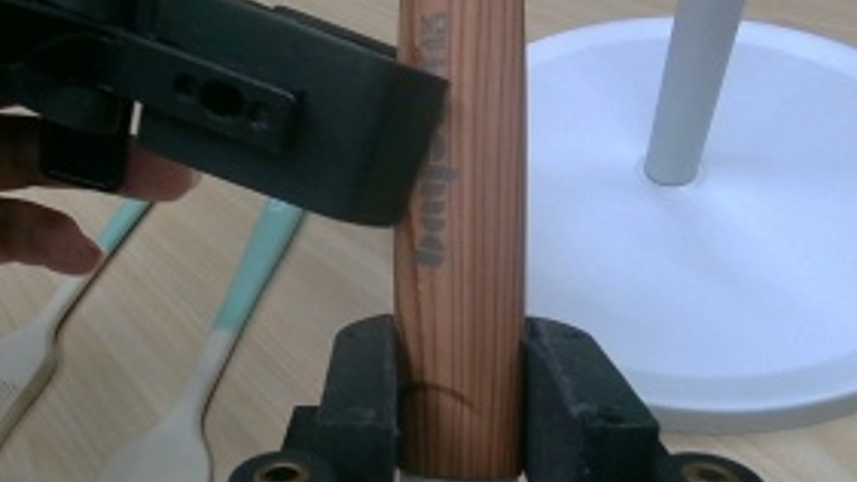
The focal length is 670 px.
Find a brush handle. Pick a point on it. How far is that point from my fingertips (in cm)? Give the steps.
Where the fingertips would meet: at (453, 367), depth ≈ 11.2 cm
Brush handle: at (458, 245), depth ≈ 8.7 cm
Ahead = object depth - fingertip depth = 8.7 - 11.2 = -2.5 cm
Right of the fingertips ≈ -0.1 cm
Down from the fingertips ≈ -1.7 cm
Distance = √(ahead² + right² + down²) = √((-2.5)² + (-0.1)² + (-1.7)²) = 3.0 cm
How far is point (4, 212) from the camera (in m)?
0.18
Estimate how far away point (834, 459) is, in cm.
18.6
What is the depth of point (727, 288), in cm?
21.3
